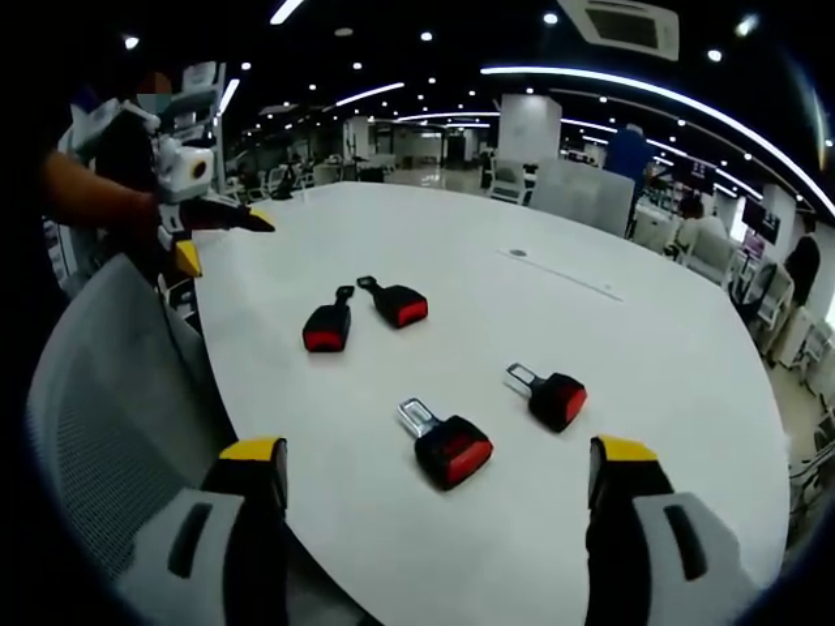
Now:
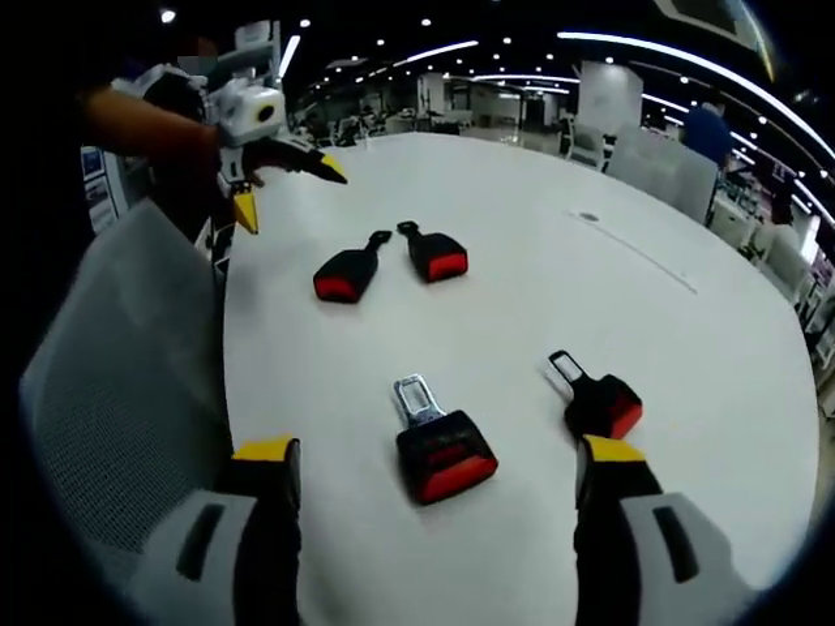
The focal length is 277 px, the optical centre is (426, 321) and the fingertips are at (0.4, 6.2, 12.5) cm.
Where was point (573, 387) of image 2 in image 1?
[530, 388]
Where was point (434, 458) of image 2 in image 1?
[448, 450]
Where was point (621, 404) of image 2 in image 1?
[569, 391]
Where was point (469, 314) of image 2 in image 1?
[437, 349]
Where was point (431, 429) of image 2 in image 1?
[439, 431]
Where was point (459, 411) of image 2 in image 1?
[455, 416]
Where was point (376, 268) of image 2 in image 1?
[350, 319]
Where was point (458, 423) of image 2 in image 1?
[457, 423]
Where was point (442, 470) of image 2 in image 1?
[456, 457]
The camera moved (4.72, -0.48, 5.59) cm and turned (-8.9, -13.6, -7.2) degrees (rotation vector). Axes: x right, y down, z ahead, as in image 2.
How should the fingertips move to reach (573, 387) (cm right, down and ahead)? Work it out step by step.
In image 1: (530, 388)
Lens distortion: too large to triangulate
Depth by eye ≈ 17.3 cm
Right of the camera ≈ 10.5 cm
Down from the camera ≈ 4.8 cm
From the fingertips = (right, down, depth) − fingertips = (10.5, 4.8, 17.3) − (0.4, 6.2, 12.5) = (10.1, -1.4, 4.8) cm
Between the fingers? no
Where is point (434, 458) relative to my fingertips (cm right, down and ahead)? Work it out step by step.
In image 1: (448, 450)
Lens distortion: small
With the camera's turn undone = (448, 450) rotated by (8.9, 13.6, 7.2) degrees = (500, 411)
Shift in x = 500 − 434 = 66 px
Pixels from centre = 500 − 426 = 74 px
Depth = (focal length × move right − pixels from centre × move ahead) ÷ shift = (277 × 4.72 − 74 × 5.59) ÷ 66 = (1307.44 − 413.66) ÷ 66 = 893.78 ÷ 66 = 13.5 cm
Right of the camera ≈ 0.4 cm
Down from the camera ≈ 7.3 cm
From the fingertips = (right, down, depth) − fingertips = (0.4, 7.3, 13.5) − (0.4, 6.2, 12.5) = (0.0, 1.1, 1.0) cm
Between the fingers? maybe
